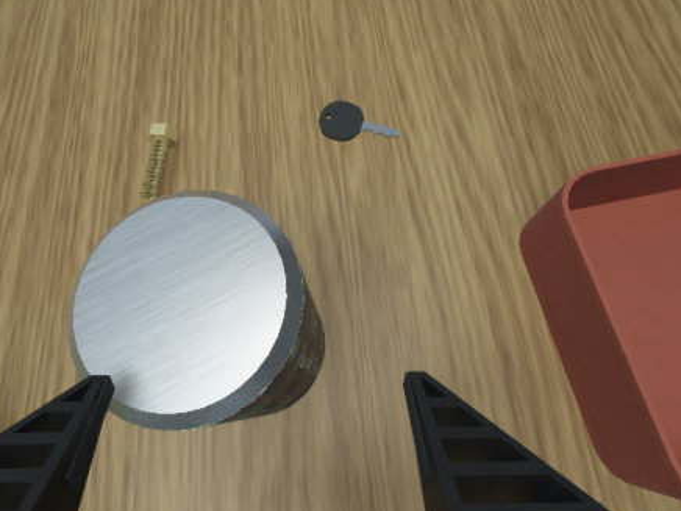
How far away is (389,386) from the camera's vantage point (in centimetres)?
23.4

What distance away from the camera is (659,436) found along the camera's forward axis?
0.575ft

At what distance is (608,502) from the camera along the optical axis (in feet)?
0.720

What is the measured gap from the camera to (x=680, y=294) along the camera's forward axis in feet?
0.791

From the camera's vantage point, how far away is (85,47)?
0.299m

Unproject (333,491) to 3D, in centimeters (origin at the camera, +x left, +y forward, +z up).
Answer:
(0.4, 22.2, -10.6)

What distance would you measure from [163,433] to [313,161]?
0.163 meters

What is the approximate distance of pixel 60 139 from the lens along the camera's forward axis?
27.8cm

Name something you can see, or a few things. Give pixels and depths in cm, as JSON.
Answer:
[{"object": "bin", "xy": [659, 296], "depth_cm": 24.1}, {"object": "key", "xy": [349, 122], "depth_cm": 27.3}, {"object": "can", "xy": [196, 314], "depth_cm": 12.2}, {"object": "bolt", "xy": [158, 160], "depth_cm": 26.0}]

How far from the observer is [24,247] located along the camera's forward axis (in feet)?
0.845

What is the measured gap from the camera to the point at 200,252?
12.6cm

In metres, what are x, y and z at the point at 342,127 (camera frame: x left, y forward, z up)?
(-0.001, 0.272, 0.077)
